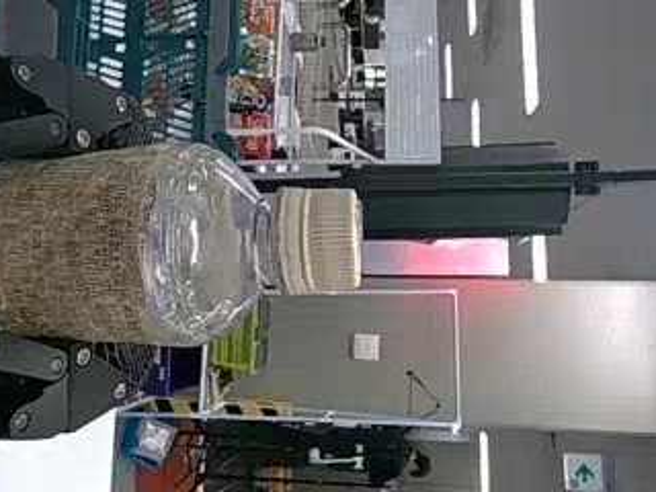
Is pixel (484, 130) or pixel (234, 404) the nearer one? pixel (234, 404)
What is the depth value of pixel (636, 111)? 257 cm
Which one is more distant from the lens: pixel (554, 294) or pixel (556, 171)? pixel (554, 294)
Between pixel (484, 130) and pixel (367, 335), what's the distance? 429 cm
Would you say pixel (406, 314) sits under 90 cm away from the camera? no
